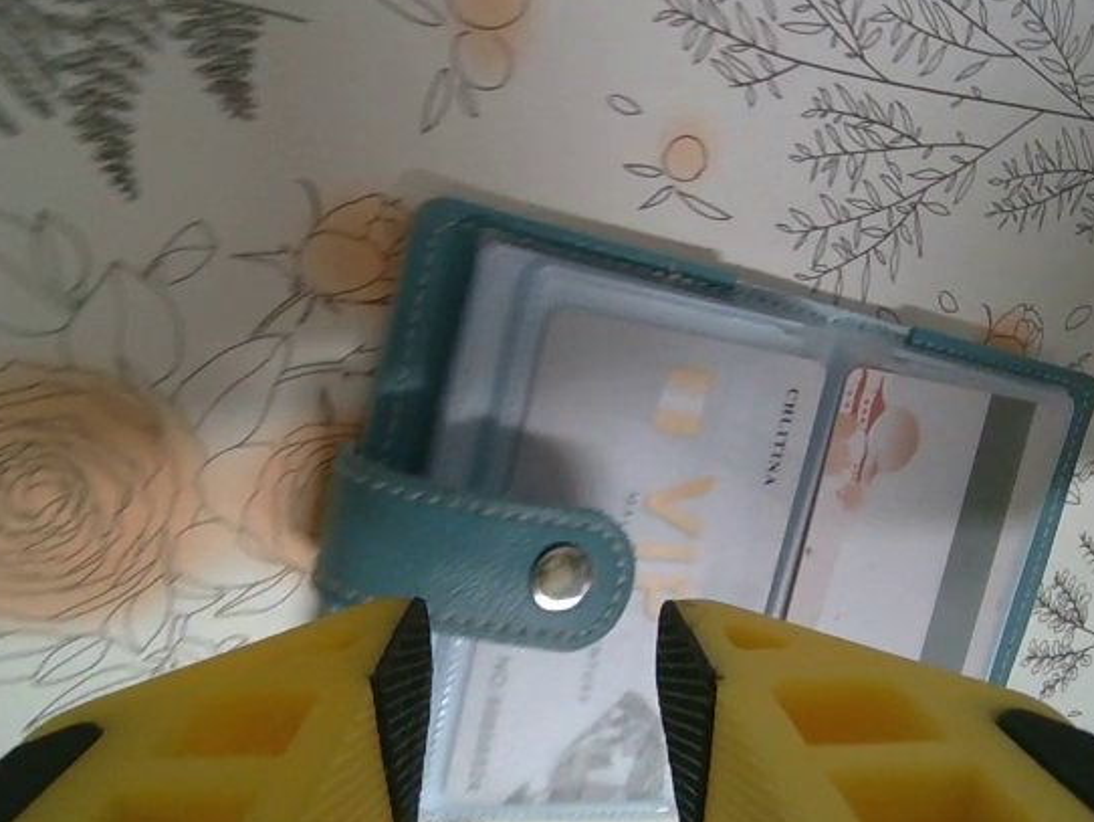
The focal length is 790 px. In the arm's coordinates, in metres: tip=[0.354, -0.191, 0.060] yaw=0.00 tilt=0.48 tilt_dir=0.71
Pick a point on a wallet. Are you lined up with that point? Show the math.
Wallet: at (614, 427)
Going straight down, the gripper lands at: (493, 565)
Offset right in the image ≈ 0.024 m
Offset up in the image ≈ 0.016 m
Image right, in the arm's axes = (cos(yaw), sin(yaw)) = (cos(0.00), sin(0.00)) = (1.000, 0.000)
Image up, in the arm's axes = (-sin(yaw), cos(yaw)) = (0.000, 1.000)
Move = offset right × image right + offset up × image up = 0.024 × (1.000, 0.000) + 0.016 × (0.000, 1.000) = (0.024, 0.016) m
Target = tip + move = (0.354, -0.191) + (0.024, 0.016) = (0.378, -0.175) m
Distance to move = √(0.024² + 0.016²) = 0.029 m
Lined up (within 0.02 m)? 0.029 ≥ 0.02, so no
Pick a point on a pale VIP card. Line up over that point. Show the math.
Pale VIP card: at (673, 431)
Going straight down, the gripper lands at: (493, 565)
Offset right in the image ≈ 0.035 m
Offset up in the image ≈ 0.014 m
Image right, in the arm's axes = (cos(yaw), sin(yaw)) = (cos(0.00), sin(0.00)) = (1.000, 0.000)
Image up, in the arm's axes = (-sin(yaw), cos(yaw)) = (0.000, 1.000)
Move = offset right × image right + offset up × image up = 0.035 × (1.000, 0.000) + 0.014 × (0.000, 1.000) = (0.035, 0.014) m
Target = tip + move = (0.354, -0.191) + (0.035, 0.014) = (0.389, -0.177) m
Distance to move = √(0.035² + 0.014²) = 0.038 m
Lined up to begin with (within 0.02 m)? 0.038 ≥ 0.02, so no
